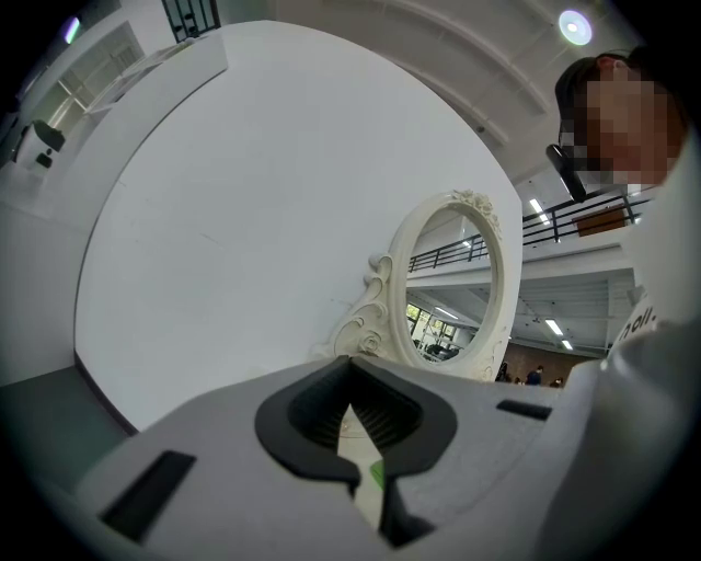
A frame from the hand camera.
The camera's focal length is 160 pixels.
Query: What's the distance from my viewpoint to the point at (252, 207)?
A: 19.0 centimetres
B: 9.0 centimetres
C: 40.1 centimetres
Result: C
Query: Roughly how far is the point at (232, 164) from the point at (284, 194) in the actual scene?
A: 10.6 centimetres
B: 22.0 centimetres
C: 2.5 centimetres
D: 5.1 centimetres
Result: B
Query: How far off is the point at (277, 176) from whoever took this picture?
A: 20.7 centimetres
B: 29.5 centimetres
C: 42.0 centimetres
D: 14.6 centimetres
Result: C
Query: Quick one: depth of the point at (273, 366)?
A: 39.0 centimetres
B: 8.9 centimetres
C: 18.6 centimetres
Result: A
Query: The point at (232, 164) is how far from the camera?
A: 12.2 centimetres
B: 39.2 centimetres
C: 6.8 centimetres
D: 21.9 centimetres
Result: B
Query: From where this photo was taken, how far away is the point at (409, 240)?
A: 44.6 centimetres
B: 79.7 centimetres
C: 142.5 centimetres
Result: A
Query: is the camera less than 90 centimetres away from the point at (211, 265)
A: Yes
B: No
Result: A
